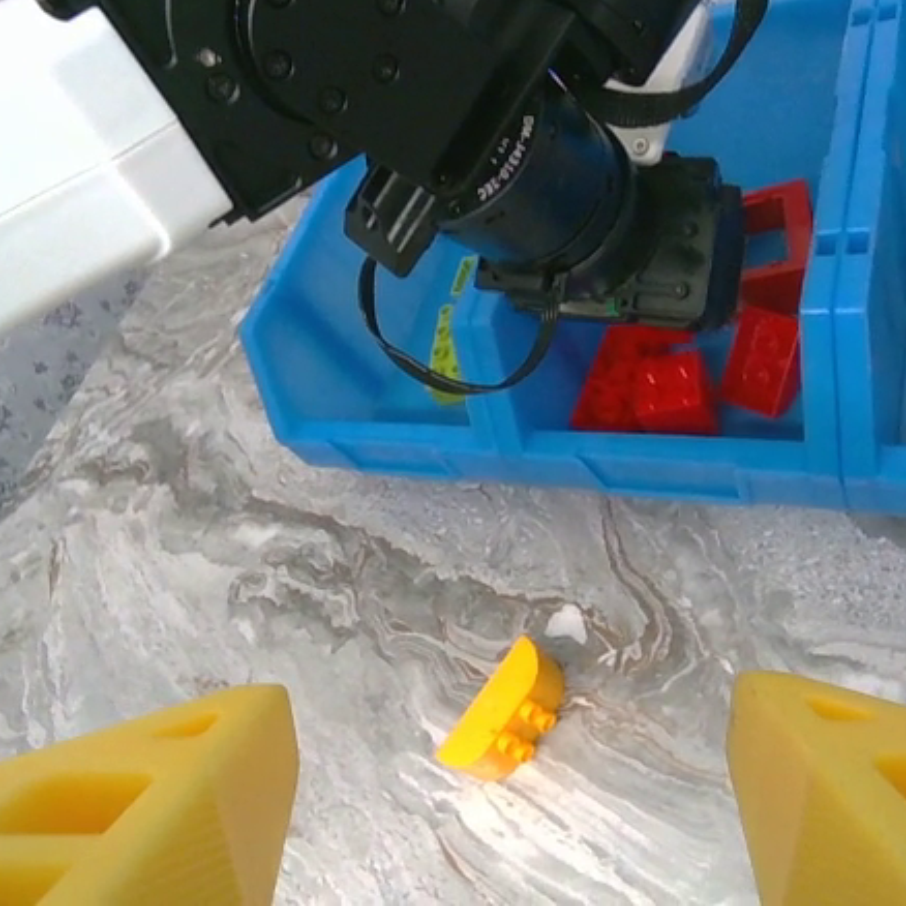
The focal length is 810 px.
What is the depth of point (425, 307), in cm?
55.1
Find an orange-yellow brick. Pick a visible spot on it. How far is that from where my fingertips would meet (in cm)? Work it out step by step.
Where the fingertips would meet: pixel (510, 716), depth ≈ 9.3 cm
Orange-yellow brick: pixel (497, 712), depth ≈ 34.1 cm
Forward = object depth - fingertip depth = 34.1 - 9.3 = 24.8 cm
Right of the fingertips ≈ -0.3 cm
Down from the fingertips ≈ 9.2 cm
Distance = √(forward² + right² + down²) = √(24.8² + (-0.3)² + 9.2²) = 26.5 cm
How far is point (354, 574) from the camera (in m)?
0.457
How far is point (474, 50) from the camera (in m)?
0.183
